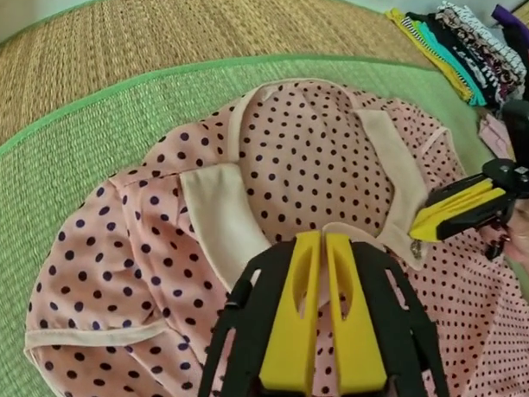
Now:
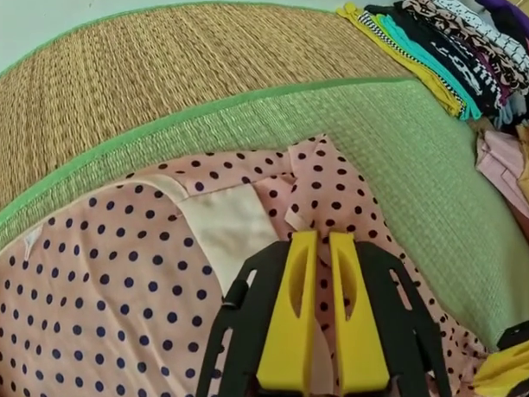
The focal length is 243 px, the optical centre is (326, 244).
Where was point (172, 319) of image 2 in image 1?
[347, 136]
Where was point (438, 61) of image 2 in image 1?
[457, 61]
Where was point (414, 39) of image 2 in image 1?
[441, 42]
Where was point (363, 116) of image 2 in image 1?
[412, 86]
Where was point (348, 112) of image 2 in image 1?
[404, 81]
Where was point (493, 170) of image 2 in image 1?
[490, 138]
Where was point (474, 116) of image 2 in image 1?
[479, 103]
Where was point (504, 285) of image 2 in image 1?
hidden
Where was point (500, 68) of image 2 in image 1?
[500, 70]
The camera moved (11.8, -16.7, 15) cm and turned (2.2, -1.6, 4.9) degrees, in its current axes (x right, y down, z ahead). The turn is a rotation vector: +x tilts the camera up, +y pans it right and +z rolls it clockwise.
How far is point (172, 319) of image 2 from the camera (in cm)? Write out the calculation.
Same point in image 1: (347, 136)
Lens distortion: too large to triangulate
Estimated depth ≈ 12.9 cm
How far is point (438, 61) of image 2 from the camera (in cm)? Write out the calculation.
Same point in image 1: (457, 61)
Lens distortion: too large to triangulate
Estimated depth ≈ 41.9 cm
